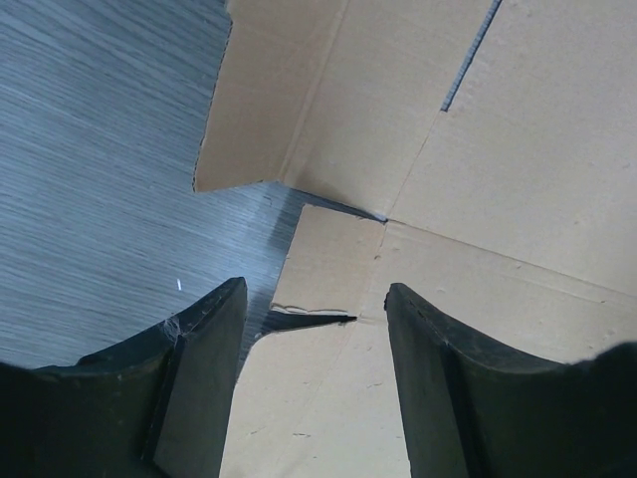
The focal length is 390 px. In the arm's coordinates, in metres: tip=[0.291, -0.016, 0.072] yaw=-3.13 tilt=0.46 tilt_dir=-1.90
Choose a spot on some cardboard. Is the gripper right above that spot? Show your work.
Cardboard: pixel (505, 194)
Going straight down, the gripper lands at: (296, 224)
Offset right in the picture ≈ 0.116 m
Offset up in the picture ≈ 0.011 m
Picture right, in the arm's axes = (cos(yaw), sin(yaw)) = (cos(-3.13), sin(-3.13)) = (-1.000, -0.012)
Picture up, in the arm's axes = (-sin(yaw), cos(yaw)) = (0.012, -1.000)
Move = offset right * picture right + offset up * picture up = 0.116 * (-1.000, -0.012) + 0.011 * (0.012, -1.000) = (-0.116, -0.012) m
Goal = tip + move = (0.291, -0.016) + (-0.116, -0.012) = (0.175, -0.028) m
Length of the move = sqrt((-0.116)^2 + (-0.012)^2) = 0.117 m
Lined up (within 0.02 m)? 0.117 >= 0.02, so no
